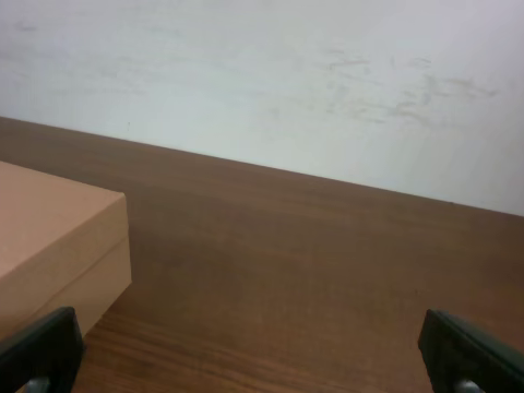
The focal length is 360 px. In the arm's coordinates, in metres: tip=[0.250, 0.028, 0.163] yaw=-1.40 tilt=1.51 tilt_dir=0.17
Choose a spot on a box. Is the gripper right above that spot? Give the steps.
Box: at (18, 230)
Going straight down, the gripper lands: below the image
Gap right in the image ≈ -0.149 m
Gap up in the image ≈ 0.125 m
Image right, in the arm's axes = (cos(yaw), sin(yaw)) = (cos(-1.40), sin(-1.40)) = (0.170, -0.985)
Image up, in the arm's axes = (-sin(yaw), cos(yaw)) = (0.985, 0.170)
Move = gap right × image right + gap up × image up = -0.149 × (0.170, -0.985) + 0.125 × (0.985, 0.170) = (0.098, 0.168) m
New position = tip + move = (0.250, 0.028) + (0.098, 0.168) = (0.348, 0.196) m
Distance to move = √(0.098² + 0.168²) = 0.194 m
Lined up (within 0.02 m)? 0.194 ≥ 0.02, so no
